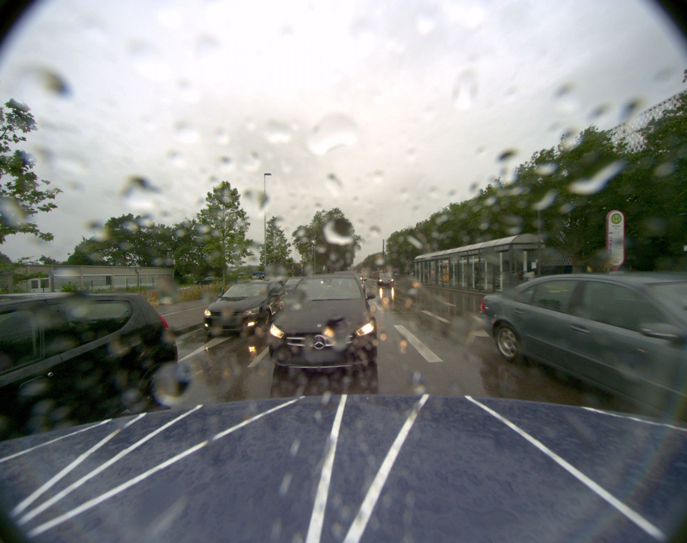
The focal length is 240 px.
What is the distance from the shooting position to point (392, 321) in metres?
8.03

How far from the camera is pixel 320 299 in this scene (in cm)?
588

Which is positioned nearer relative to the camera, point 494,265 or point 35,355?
point 35,355

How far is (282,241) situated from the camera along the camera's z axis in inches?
1253

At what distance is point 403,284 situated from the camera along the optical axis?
29.5m

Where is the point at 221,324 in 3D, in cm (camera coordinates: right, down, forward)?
(-304, 124, 593)

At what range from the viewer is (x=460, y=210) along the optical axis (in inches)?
2240

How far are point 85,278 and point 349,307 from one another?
166 feet

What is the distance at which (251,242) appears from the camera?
2031 cm

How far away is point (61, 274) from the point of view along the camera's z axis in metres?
33.3

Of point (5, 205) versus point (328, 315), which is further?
point (5, 205)

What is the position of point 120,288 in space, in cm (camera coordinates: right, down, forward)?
(-3291, 208, 3541)

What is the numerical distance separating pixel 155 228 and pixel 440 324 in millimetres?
73457

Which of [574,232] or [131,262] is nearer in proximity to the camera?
[574,232]

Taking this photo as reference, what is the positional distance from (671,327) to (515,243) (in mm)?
10147

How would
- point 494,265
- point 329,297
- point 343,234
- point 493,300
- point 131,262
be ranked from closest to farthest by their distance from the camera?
point 493,300, point 329,297, point 494,265, point 343,234, point 131,262

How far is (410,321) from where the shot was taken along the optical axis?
8.02 metres

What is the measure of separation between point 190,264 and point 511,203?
2368 inches

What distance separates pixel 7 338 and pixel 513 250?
1505 centimetres

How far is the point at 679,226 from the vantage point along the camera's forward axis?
2615 cm

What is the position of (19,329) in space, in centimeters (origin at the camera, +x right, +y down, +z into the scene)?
(-249, 42, 185)

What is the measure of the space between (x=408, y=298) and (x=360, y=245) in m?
50.5

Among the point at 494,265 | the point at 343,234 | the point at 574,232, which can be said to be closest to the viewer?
the point at 494,265
